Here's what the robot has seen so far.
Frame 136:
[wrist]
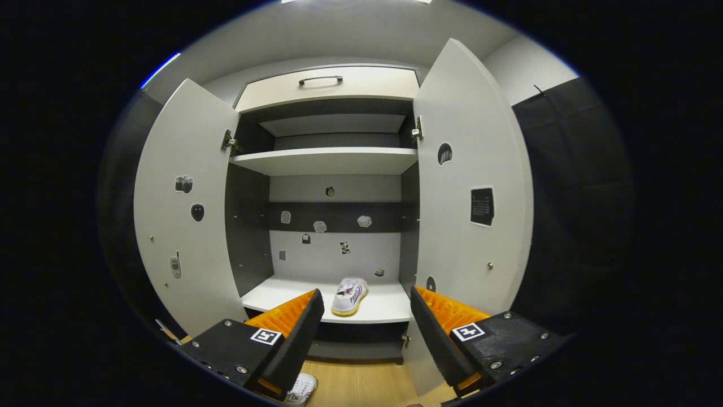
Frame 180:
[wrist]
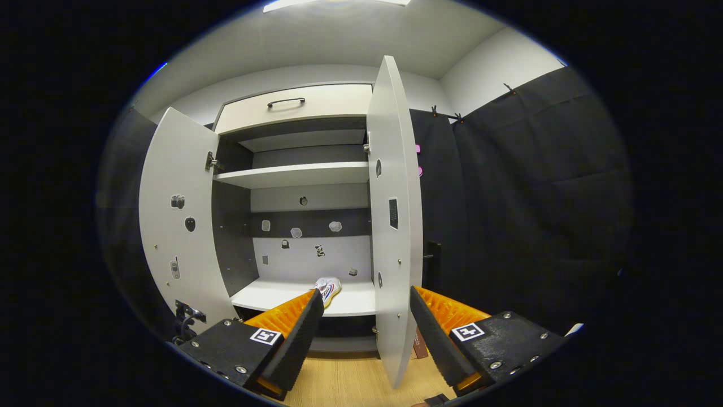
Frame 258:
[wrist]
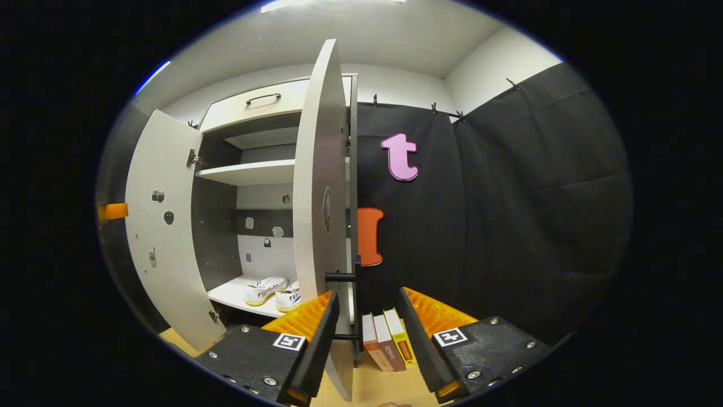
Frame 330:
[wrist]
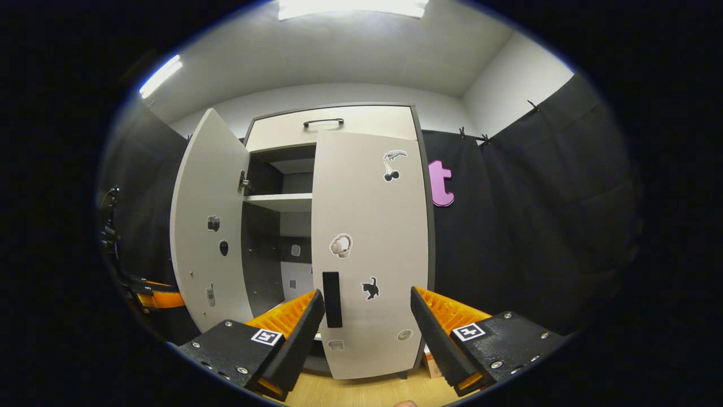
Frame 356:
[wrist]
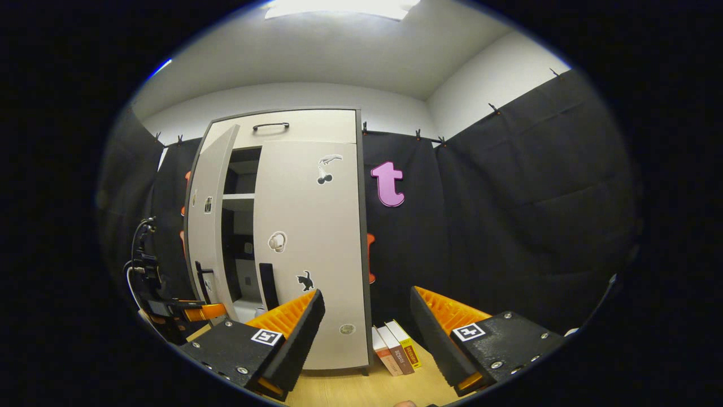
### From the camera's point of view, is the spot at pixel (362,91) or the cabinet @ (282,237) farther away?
In terms of distance to the camera, between the cabinet @ (282,237) and the spot at pixel (362,91) the larger belongs to the spot at pixel (362,91).

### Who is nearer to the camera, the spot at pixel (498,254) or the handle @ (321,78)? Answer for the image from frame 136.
Of the spot at pixel (498,254) and the handle @ (321,78), the lower depth value goes to the spot at pixel (498,254).

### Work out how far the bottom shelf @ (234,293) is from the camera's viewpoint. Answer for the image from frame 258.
The depth of the bottom shelf @ (234,293) is 43.3 centimeters.

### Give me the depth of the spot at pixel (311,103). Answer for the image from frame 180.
In camera coordinates, the spot at pixel (311,103) has a depth of 43.6 centimeters.

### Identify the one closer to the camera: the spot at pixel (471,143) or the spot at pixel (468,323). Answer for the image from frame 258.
Comparing the spot at pixel (471,143) and the spot at pixel (468,323), the smaller distance from the camera belongs to the spot at pixel (468,323).

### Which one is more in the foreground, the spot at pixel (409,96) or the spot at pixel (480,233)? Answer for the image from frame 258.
The nearer to the camera, of the spot at pixel (409,96) and the spot at pixel (480,233), is the spot at pixel (480,233).

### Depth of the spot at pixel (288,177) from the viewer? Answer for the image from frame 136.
Looking through the camera, the spot at pixel (288,177) is about 64.9 centimeters away.

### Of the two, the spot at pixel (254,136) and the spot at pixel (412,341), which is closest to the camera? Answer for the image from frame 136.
Between the spot at pixel (254,136) and the spot at pixel (412,341), the one more in the foreground is the spot at pixel (412,341).

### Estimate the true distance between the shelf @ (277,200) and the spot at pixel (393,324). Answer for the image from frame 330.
A string stretched from the shelf @ (277,200) to the spot at pixel (393,324) would measure 49.2 centimeters.

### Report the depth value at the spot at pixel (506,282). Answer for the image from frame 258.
The z-distance from the camera to the spot at pixel (506,282) is 57.2 centimeters.

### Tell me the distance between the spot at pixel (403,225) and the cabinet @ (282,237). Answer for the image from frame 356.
The segment joining the spot at pixel (403,225) and the cabinet @ (282,237) has a length of 68.3 centimeters.

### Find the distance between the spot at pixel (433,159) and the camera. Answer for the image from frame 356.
The distance between the camera and the spot at pixel (433,159) comes out to 110.2 centimeters.

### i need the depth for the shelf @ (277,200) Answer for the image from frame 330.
The z-distance from the camera to the shelf @ (277,200) is 48.1 centimeters.

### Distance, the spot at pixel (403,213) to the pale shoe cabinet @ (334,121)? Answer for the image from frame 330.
distance from the spot at pixel (403,213) to the pale shoe cabinet @ (334,121) is roughly 36.0 centimeters

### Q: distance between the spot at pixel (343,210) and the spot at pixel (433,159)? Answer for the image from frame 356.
The straight-line distance between the spot at pixel (343,210) and the spot at pixel (433,159) is 92.0 centimeters.

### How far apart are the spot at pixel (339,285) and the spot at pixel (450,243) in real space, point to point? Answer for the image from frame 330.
The distance separating the spot at pixel (339,285) and the spot at pixel (450,243) is roughly 66.8 centimeters.

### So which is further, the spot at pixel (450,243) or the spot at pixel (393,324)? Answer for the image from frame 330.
Between the spot at pixel (450,243) and the spot at pixel (393,324), the more distant from the lens is the spot at pixel (450,243).

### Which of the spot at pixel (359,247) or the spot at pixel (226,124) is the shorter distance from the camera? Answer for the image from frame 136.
Of the spot at pixel (359,247) and the spot at pixel (226,124), the camera is closer to the spot at pixel (226,124).

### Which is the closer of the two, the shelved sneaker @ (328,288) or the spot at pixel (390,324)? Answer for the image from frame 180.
Between the shelved sneaker @ (328,288) and the spot at pixel (390,324), the one that comes first in depth is the spot at pixel (390,324).

